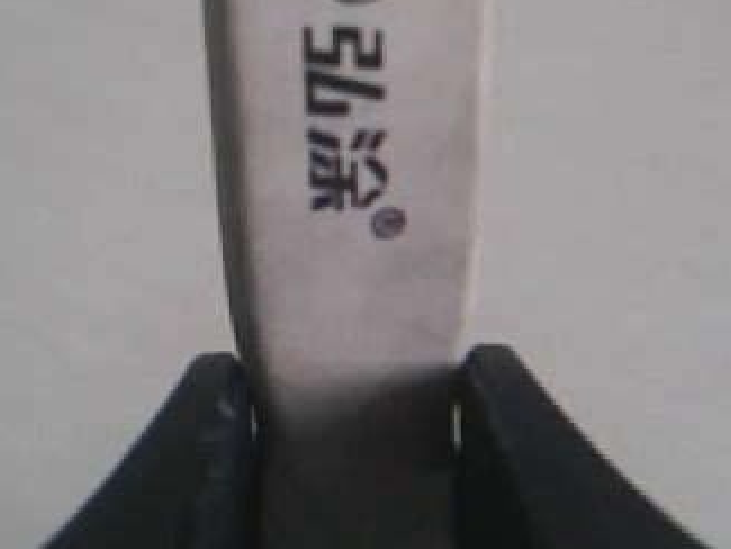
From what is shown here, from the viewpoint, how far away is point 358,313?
10.4cm

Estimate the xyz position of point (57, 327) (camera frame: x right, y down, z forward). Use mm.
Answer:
(-95, 16, 346)

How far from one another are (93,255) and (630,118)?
7.89 inches

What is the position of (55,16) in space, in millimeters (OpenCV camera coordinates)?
(-115, -95, 400)

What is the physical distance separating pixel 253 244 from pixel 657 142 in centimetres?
33.3

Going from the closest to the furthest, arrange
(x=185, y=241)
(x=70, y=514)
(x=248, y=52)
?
1. (x=248, y=52)
2. (x=70, y=514)
3. (x=185, y=241)

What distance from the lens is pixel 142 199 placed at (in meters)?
0.370

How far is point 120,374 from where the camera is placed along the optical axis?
1.122ft

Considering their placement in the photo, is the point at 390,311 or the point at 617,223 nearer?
the point at 390,311

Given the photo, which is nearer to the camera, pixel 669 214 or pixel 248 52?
pixel 248 52

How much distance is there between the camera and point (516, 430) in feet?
0.324

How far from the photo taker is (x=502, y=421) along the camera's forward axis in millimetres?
100

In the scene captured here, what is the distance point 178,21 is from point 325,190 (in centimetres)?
32.9

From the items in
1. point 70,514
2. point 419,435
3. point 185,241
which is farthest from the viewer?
point 185,241

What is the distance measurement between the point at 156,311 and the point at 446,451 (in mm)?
251

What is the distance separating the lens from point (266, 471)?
0.363ft

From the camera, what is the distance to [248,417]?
0.109 meters

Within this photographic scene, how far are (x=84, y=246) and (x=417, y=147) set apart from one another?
281mm

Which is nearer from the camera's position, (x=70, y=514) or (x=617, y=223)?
(x=70, y=514)

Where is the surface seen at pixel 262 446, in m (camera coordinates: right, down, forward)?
(-0.010, 0.016, 0.110)

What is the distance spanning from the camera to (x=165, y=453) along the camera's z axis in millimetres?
96

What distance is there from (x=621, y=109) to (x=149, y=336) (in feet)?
0.631

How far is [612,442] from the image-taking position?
35.3cm
